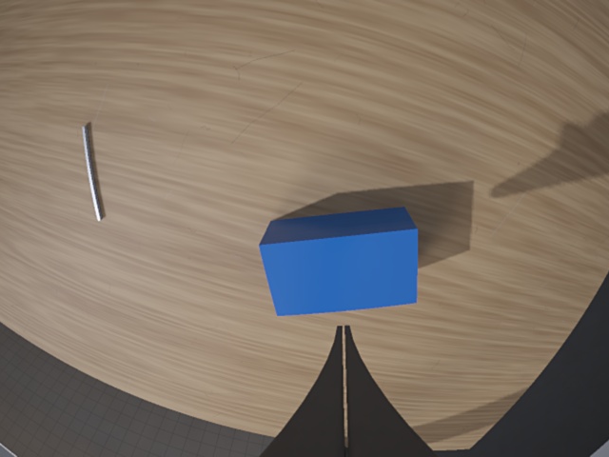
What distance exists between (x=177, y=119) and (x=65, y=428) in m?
0.633

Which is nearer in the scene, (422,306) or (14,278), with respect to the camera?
(422,306)

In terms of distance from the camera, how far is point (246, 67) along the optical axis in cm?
16.9

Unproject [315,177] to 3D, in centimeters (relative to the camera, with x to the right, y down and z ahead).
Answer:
(0.7, -3.1, 19.3)

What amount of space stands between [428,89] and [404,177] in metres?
0.056

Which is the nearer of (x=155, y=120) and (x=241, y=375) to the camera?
(x=155, y=120)

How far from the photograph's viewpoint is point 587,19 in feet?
0.398

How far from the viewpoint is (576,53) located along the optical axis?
13.5cm

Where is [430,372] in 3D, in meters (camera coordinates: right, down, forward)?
(0.113, 0.134, 0.254)

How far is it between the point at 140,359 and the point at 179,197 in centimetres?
19.6

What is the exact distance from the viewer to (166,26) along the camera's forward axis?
161 mm

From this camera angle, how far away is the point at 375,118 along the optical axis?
174 mm

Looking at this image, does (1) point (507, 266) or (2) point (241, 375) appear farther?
(2) point (241, 375)

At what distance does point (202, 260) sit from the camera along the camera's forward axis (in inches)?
8.84

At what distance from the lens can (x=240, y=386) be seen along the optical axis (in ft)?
0.921

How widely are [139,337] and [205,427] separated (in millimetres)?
382

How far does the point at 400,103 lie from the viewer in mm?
169

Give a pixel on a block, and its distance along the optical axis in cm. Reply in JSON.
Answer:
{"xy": [342, 261], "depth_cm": 17.4}
